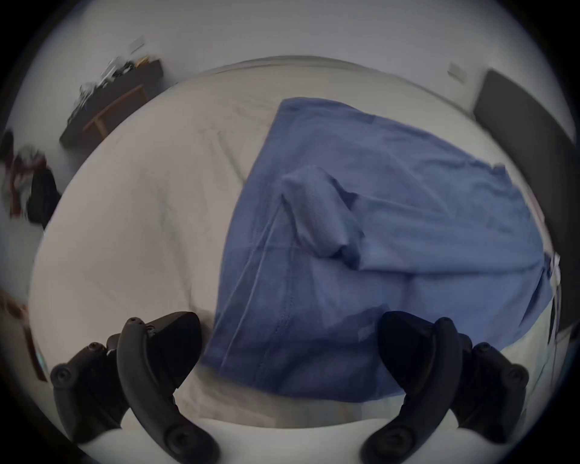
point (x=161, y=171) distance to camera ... 13 centimeters
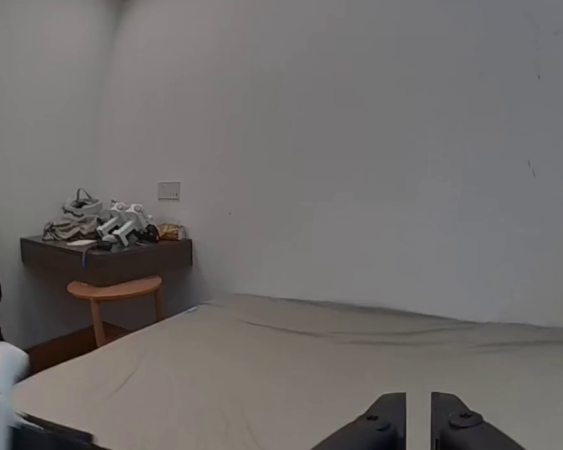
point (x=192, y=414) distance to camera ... 79 centimeters
